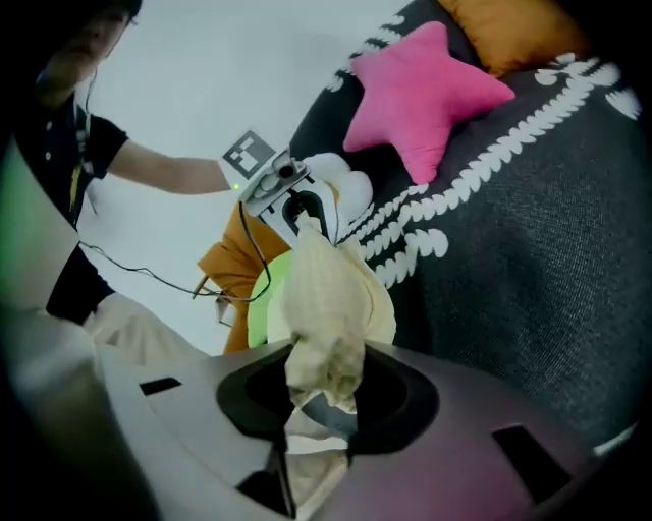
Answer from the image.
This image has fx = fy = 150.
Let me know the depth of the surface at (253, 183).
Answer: 6.8 in
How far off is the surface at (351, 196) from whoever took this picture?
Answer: 14.6 in
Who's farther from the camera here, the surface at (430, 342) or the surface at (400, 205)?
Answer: the surface at (400, 205)
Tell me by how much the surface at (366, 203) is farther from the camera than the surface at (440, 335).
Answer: 9.6 in
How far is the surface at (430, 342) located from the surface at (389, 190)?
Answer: 11.3 in
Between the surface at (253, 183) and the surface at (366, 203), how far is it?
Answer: 10.3 in
